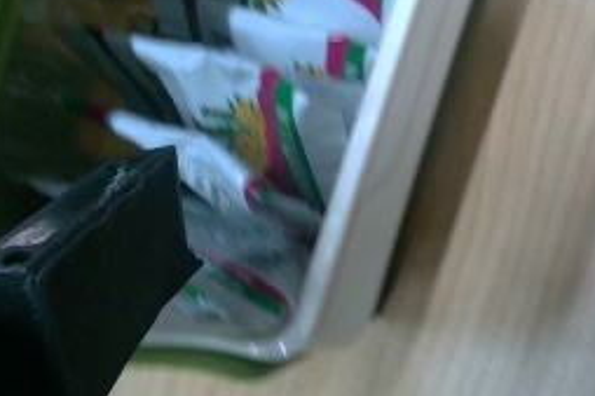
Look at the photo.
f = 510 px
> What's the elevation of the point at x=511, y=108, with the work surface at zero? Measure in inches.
~0.0 inches
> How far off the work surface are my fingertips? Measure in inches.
~2.1 inches
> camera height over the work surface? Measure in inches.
~5.4 inches
